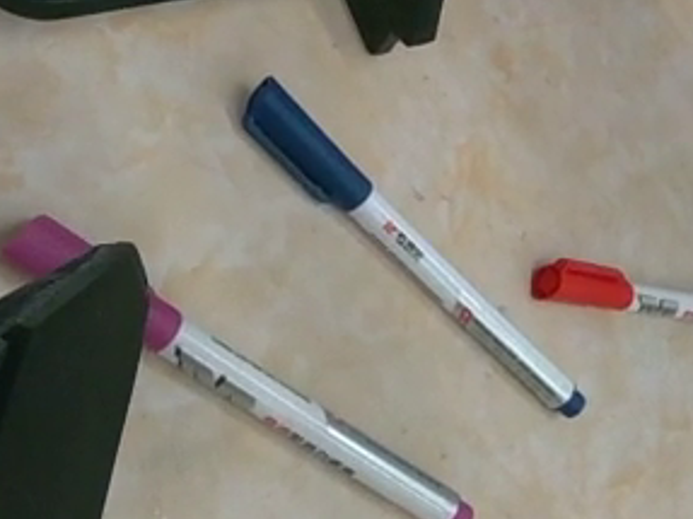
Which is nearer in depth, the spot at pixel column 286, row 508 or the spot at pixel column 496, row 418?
The spot at pixel column 286, row 508.

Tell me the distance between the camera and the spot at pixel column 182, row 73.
268 millimetres.

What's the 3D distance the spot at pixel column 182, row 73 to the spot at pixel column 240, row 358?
75 millimetres.

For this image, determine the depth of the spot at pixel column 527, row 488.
314 millimetres.

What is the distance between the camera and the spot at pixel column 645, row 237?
385 millimetres.

